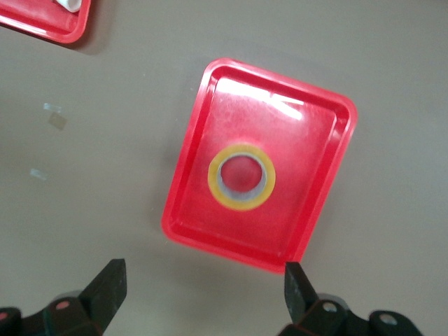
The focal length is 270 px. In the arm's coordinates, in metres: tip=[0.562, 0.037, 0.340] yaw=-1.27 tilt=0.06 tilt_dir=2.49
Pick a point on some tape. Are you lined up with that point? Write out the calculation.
Tape: pixel (241, 177)
Where the gripper would land: (227, 173)
Error right in the picture ≈ 0.025 m
Error up in the picture ≈ -0.008 m
Picture right, in the arm's axes = (cos(yaw), sin(yaw)) = (cos(-1.27), sin(-1.27)) = (0.296, -0.955)
Picture up, in the arm's axes = (-sin(yaw), cos(yaw)) = (0.955, 0.296)
Move = error right × picture right + error up × picture up = 0.025 × (0.296, -0.955) + (-0.008) × (0.955, 0.296) = (0.000, -0.026) m
Target = tip + move = (0.562, 0.037) + (0.000, -0.026) = (0.562, 0.011) m
Distance to move = √(0.000² + (-0.026)²) = 0.026 m
Lined up (within 0.02 m)? 0.026 ≥ 0.02, so no
